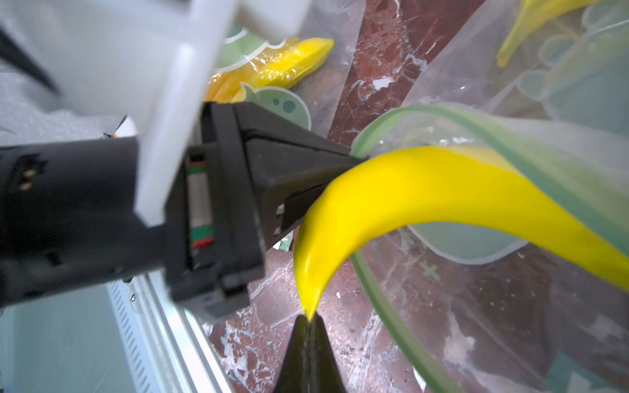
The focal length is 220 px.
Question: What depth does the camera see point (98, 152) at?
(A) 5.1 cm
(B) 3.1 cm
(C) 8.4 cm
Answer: C

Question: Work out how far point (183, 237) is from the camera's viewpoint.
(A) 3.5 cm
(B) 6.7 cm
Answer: B

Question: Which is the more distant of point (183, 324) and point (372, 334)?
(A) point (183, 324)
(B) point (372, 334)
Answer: A

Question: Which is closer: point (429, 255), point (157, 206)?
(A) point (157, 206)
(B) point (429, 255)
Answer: A

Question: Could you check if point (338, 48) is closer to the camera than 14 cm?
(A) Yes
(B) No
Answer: B

